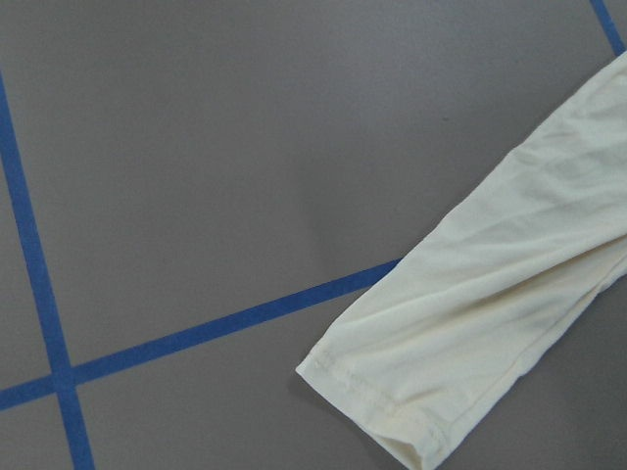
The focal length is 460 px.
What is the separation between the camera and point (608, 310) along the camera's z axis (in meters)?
0.282

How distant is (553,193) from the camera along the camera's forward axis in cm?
28.8

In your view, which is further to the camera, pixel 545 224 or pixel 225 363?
pixel 545 224

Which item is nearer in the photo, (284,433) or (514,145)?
(284,433)

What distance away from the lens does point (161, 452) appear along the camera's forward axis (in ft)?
0.789

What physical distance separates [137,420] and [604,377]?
0.272 meters

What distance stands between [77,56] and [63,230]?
10.8 cm

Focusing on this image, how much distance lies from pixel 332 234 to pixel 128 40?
173mm

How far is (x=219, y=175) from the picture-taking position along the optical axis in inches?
10.69

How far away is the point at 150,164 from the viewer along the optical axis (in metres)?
0.268

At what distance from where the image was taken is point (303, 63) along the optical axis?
29.0cm

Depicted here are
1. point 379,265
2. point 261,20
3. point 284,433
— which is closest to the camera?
point 284,433

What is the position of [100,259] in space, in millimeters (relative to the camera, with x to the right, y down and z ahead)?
(-120, 12, 255)

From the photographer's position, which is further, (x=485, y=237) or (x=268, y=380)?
(x=485, y=237)

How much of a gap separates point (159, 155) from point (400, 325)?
173mm

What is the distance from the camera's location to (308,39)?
0.294m

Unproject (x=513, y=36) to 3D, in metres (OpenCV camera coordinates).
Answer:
(0.137, -0.138, 0.311)

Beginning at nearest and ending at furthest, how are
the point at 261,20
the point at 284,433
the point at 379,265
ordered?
the point at 284,433 → the point at 379,265 → the point at 261,20

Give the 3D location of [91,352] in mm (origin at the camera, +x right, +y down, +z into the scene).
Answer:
(-120, 62, 246)

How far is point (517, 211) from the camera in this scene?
0.283m

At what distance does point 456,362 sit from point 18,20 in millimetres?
332

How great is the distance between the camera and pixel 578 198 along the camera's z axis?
28.8 centimetres
